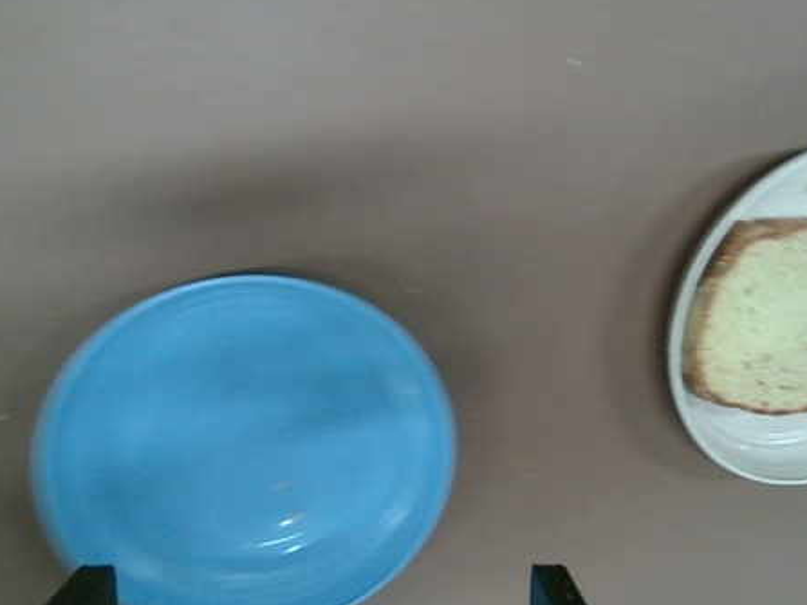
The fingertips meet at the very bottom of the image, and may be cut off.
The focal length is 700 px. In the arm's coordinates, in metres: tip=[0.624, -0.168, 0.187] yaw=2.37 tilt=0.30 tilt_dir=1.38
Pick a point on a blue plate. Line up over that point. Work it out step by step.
Blue plate: at (242, 450)
Going straight down, the gripper lands at: (283, 318)
Gap right in the image: about -0.025 m
Gap up in the image: about -0.070 m
Image right, in the arm's axes = (cos(yaw), sin(yaw)) = (cos(2.37), sin(2.37)) = (-0.717, 0.697)
Image up, in the arm's axes = (-sin(yaw), cos(yaw)) = (-0.697, -0.717)
Move = gap right * image right + gap up * image up = -0.025 * (-0.717, 0.697) + (-0.070) * (-0.697, -0.717) = (0.067, 0.033) m
Goal = tip + move = (0.624, -0.168) + (0.067, 0.033) = (0.691, -0.135) m
Length of the move = sqrt(0.067^2 + 0.033^2) = 0.075 m
Lined up before the move (within 0.02 m)? 0.075 >= 0.02, so no
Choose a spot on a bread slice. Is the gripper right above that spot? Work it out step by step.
Bread slice: at (804, 311)
Going straight down, the gripper lands at: (283, 318)
Gap right in the image: about 0.292 m
Gap up in the image: about -0.020 m
Image right, in the arm's axes = (cos(yaw), sin(yaw)) = (cos(2.37), sin(2.37)) = (-0.717, 0.697)
Image up, in the arm's axes = (-sin(yaw), cos(yaw)) = (-0.697, -0.717)
Move = gap right * image right + gap up * image up = 0.292 * (-0.717, 0.697) + (-0.020) * (-0.697, -0.717) = (-0.195, 0.218) m
Goal = tip + move = (0.624, -0.168) + (-0.195, 0.218) = (0.429, 0.050) m
Length of the move = sqrt((-0.195)^2 + 0.218^2) = 0.292 m
Lined up (within 0.02 m)? 0.292 >= 0.02, so no
